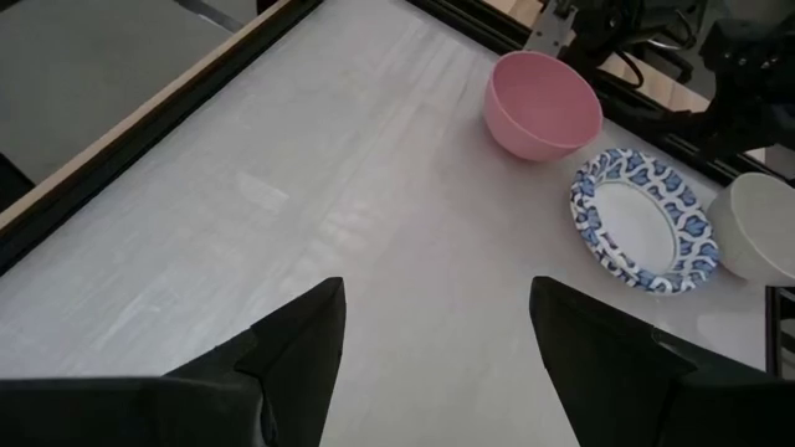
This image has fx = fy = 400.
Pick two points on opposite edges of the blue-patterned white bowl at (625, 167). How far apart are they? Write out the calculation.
True size ≈ 18.0 cm
Edges: (597, 155), (687, 290)
Apparent size = sqrt((687 - 597)^2 + (290 - 155)^2) = 162 px
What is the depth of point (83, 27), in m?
1.413
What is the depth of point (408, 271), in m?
0.412
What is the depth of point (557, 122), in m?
0.523
